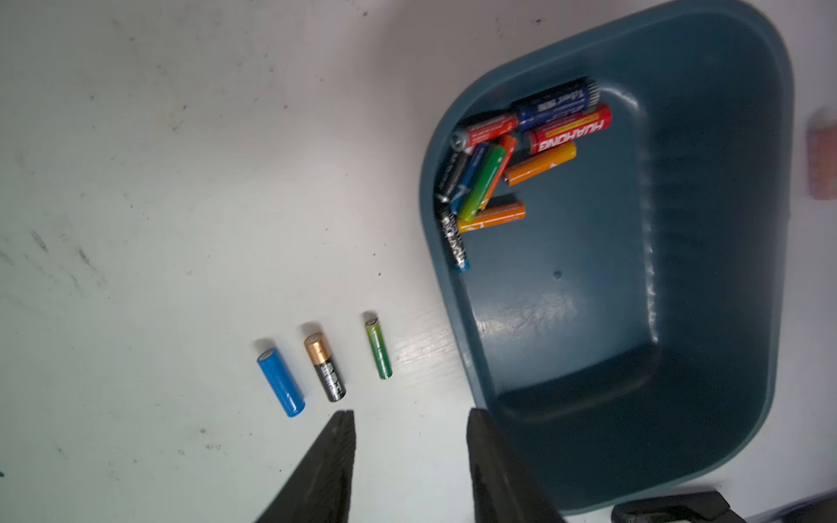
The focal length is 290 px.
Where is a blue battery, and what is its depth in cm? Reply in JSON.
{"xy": [271, 364], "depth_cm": 20.1}
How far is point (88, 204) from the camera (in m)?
0.175
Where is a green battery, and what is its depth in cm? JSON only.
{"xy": [495, 157], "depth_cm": 16.5}
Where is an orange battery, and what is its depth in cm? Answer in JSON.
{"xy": [559, 155], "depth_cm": 17.4}
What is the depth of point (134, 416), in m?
0.218
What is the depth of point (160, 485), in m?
0.238
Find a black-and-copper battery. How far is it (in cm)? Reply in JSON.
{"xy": [318, 349], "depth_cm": 20.0}
